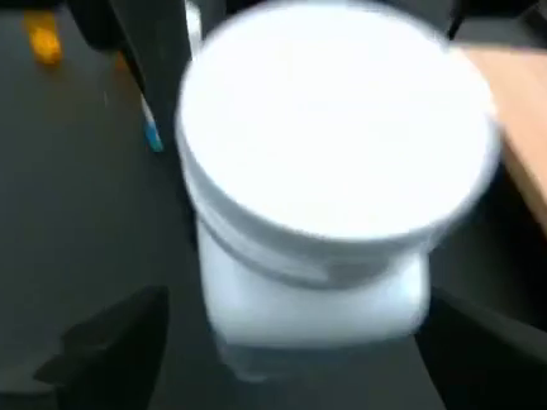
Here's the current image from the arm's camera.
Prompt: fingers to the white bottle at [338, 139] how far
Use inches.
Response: 3

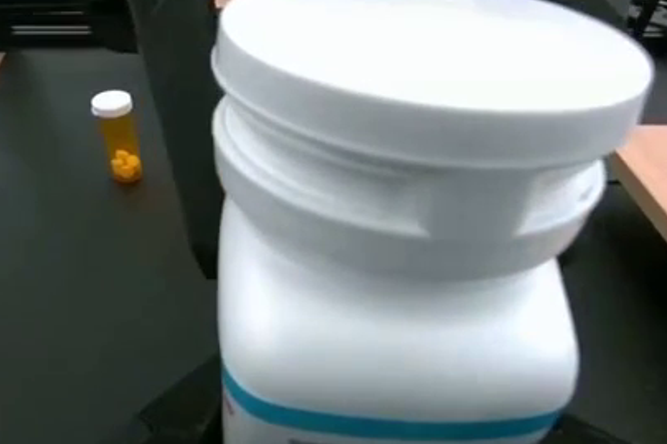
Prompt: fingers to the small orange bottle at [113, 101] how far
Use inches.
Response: 12

